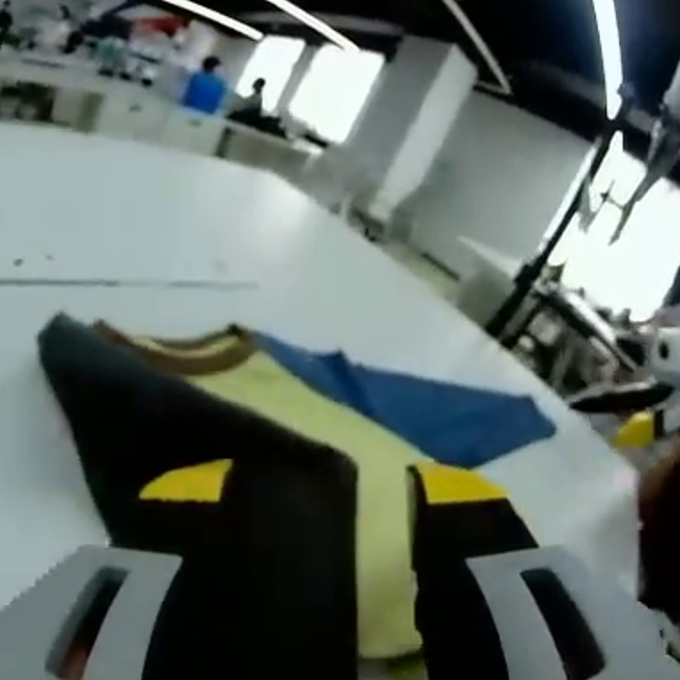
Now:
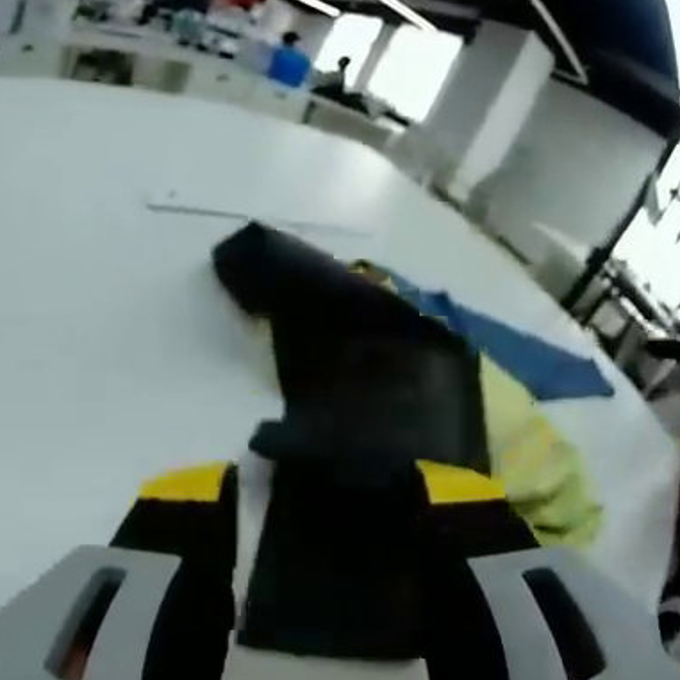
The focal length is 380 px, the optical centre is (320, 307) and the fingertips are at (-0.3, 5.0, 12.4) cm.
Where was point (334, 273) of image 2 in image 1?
[152, 382]
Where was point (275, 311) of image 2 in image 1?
[83, 430]
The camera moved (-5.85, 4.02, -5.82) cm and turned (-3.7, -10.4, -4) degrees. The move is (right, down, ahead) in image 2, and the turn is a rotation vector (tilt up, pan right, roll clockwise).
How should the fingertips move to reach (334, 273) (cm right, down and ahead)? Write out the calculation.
In image 1: (152, 382)
Lens distortion: too large to triangulate
Depth by eye ≈ 22.4 cm
Right of the camera = (x - centre x) * depth / focal length = (334 - 320) * 22.4 / 380 = 0.8 cm
Down from the camera = (y - centre y) * depth / focal length = (273 - 307) * 22.4 / 380 = -2.0 cm
From the fingertips = (right, down, depth) - fingertips = (0.8, -2.0, 22.4) - (-0.3, 5.0, 12.4) = (1.1, -7.0, 10.0) cm
Is that point where the fingertips would close? no
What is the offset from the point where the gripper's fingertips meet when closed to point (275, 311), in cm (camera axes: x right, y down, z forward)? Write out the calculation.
In image 1: (83, 430)
Lens distortion: too large to triangulate
Depth by eye ≈ 23.3 cm
Right of the camera = (x - centre x) * depth / focal length = (275 - 320) * 23.3 / 380 = -2.8 cm
Down from the camera = (y - centre y) * depth / focal length = (311 - 307) * 23.3 / 380 = 0.2 cm
From the fingertips = (right, down, depth) - fingertips = (-2.8, 0.2, 23.3) - (-0.3, 5.0, 12.4) = (-2.5, -4.8, 10.9) cm
Is that point where the fingertips would close? no
